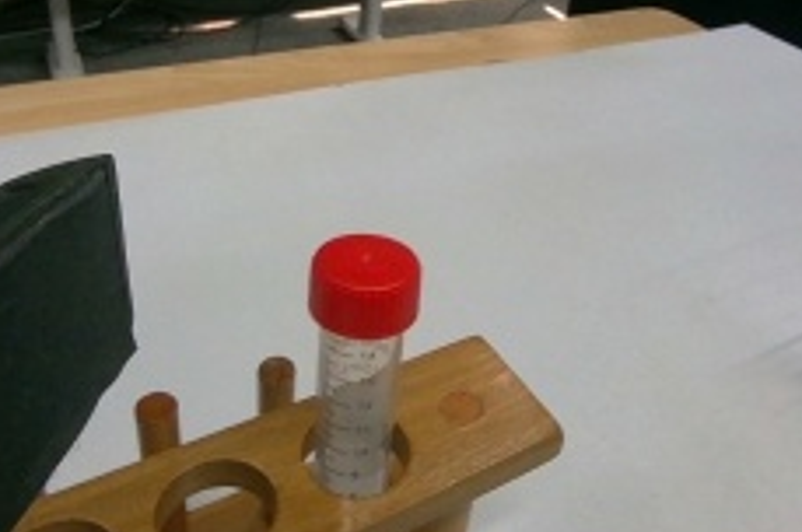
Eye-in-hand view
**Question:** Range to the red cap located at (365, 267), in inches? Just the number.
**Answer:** 5.5

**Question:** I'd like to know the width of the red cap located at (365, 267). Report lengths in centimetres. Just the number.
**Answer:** 1.9

